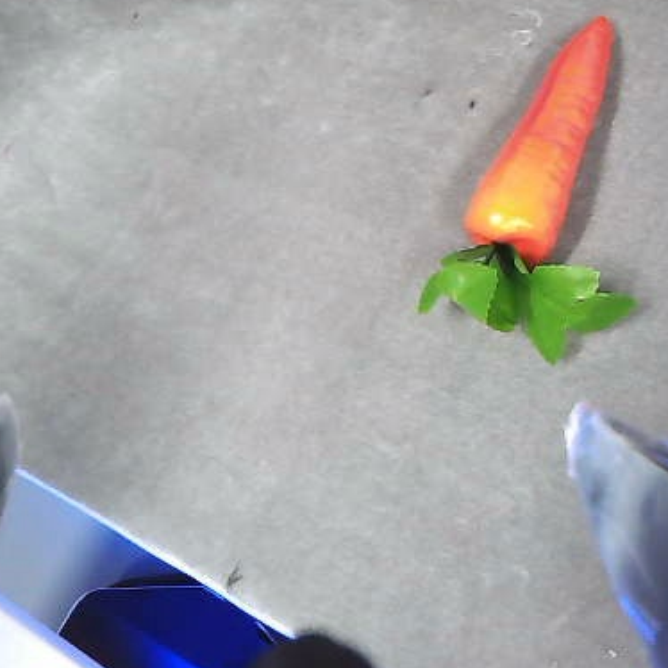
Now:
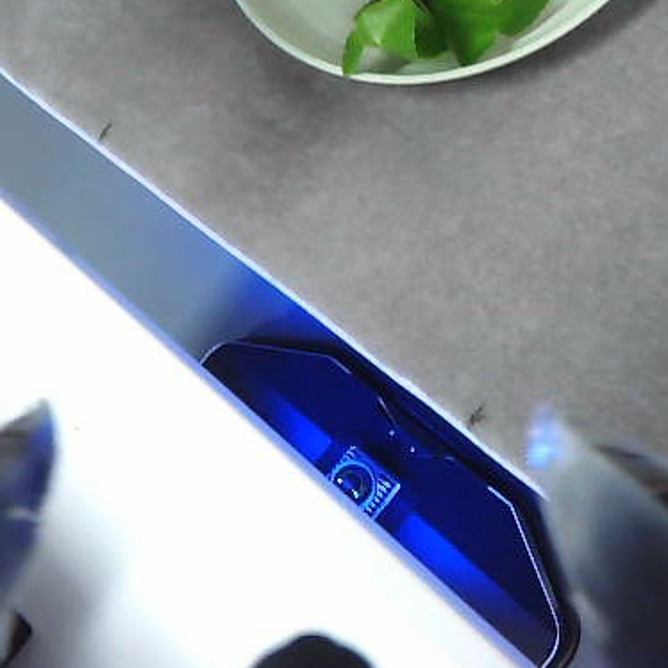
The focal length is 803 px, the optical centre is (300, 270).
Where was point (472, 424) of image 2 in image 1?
[229, 586]
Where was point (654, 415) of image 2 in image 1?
[377, 544]
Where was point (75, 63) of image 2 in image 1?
out of view
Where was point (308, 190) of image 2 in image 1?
[72, 397]
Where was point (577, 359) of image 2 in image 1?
[310, 507]
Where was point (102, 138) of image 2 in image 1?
out of view
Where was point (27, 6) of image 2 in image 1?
out of view
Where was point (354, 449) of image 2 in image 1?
out of view
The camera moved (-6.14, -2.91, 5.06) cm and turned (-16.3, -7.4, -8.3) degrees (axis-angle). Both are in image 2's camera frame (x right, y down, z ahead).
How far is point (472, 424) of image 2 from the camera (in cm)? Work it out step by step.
In image 1: (229, 586)
Lens distortion: small
With the camera's turn undone = (229, 586) rotated by (16.3, 7.4, 8.3) degrees = (309, 337)
Parallax in x = 309 - 472 = -163 px
Pixels from centre = 309 - 300 = 9 px
Depth = (focal length * move right - pixels from centre * move ahead) / parallax = (803 * (-6.14) - 9 * 5.06) / (-163) = (-4930.42 - 45.54) / (-163) = -4975.96 / (-163) = 30.5 cm
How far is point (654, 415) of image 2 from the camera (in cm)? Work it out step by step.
In image 1: (377, 544)
Lens distortion: small
With the camera's turn undone = (377, 544) rotated by (16.3, 7.4, 8.3) degrees = (454, 324)
Parallax in x = 454 - 654 = -200 px
Pixels from centre = 454 - 300 = 154 px
Depth = (focal length * move right - pixels from centre * move ahead) / parallax = (803 * (-6.14) - 154 * 5.06) / (-200) = (-4930.42 - 779.24) / (-200) = -5709.66 / (-200) = 28.5 cm
